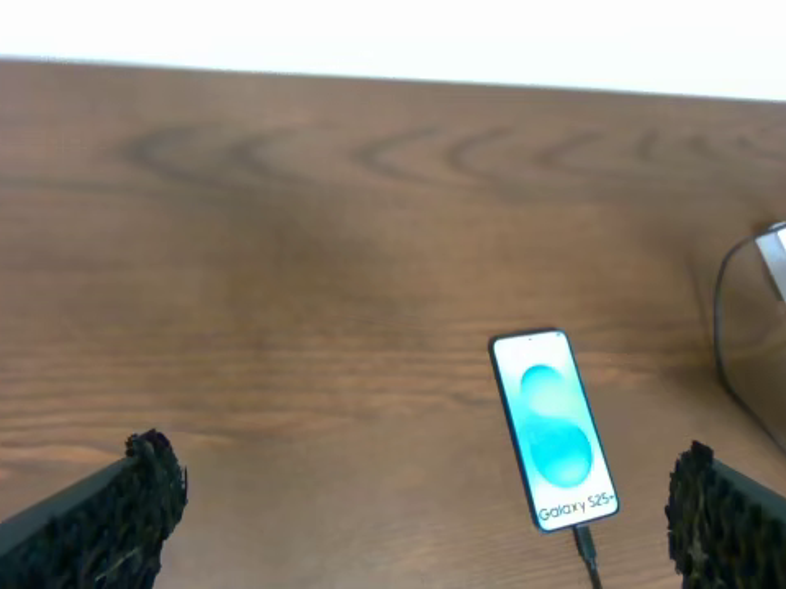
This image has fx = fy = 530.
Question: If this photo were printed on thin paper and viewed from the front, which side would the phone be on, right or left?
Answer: Right.

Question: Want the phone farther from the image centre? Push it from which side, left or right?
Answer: Left.

